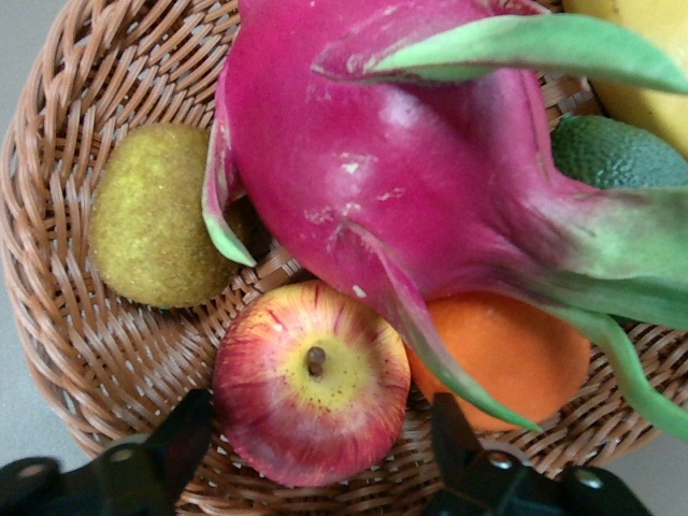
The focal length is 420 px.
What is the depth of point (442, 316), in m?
0.143
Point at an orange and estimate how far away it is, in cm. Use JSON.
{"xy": [506, 354], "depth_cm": 13.9}
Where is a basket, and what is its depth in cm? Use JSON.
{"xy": [66, 323], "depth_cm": 14.0}
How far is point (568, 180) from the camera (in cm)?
11.5
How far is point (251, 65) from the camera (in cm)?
11.3
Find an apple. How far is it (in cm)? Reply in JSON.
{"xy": [312, 381], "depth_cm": 13.4}
